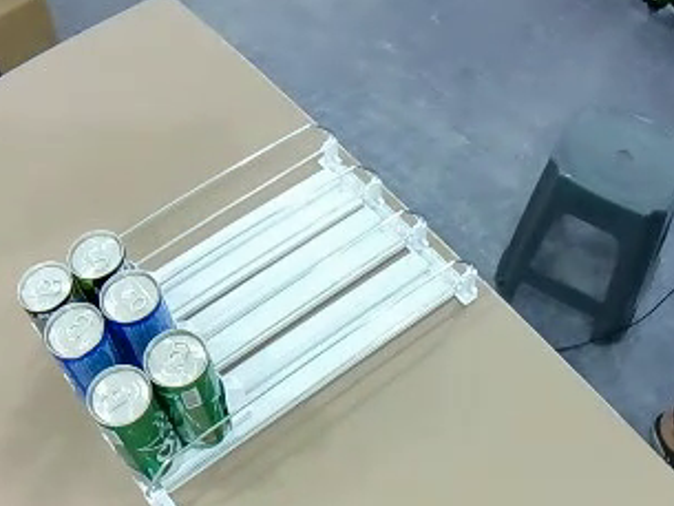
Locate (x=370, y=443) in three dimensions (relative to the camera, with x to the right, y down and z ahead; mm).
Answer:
(29, 172, 705)

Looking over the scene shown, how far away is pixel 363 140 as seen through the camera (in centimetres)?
211.4

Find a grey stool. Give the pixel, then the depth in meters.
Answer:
[608,184], 1.479 meters

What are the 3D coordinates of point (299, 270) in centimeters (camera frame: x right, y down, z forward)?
(-3.9, 1.8, 81.2)

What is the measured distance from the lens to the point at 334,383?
2.436 ft

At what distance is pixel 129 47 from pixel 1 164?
0.241 m

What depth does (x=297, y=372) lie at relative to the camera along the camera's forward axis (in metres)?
0.745

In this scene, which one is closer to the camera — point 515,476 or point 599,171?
point 515,476

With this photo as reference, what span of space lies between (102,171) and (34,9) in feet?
4.326

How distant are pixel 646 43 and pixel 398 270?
1.932 meters

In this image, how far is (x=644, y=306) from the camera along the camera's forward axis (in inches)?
70.93

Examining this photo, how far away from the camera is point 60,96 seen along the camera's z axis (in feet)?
3.256

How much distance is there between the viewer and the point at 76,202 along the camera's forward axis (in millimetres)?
886

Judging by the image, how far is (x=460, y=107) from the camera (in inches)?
85.82

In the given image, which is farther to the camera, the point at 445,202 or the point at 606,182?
the point at 445,202

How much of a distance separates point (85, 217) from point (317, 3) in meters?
1.757

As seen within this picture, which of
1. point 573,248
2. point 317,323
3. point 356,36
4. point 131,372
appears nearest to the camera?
point 131,372

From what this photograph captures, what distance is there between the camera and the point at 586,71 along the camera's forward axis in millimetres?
2270

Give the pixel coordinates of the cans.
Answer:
(118,359)
